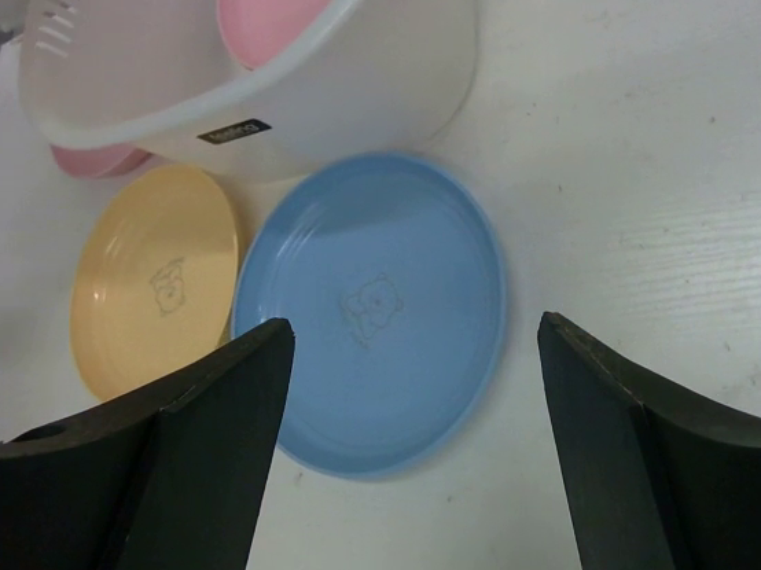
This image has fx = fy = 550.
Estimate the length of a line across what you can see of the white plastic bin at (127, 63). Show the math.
True span ≈ 29.0 cm
Edges: (22, 51), (475, 51)
Apparent span = 475 − 22 = 453 px
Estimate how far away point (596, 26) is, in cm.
33.2
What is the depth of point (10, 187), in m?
0.615
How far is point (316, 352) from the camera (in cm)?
36.5
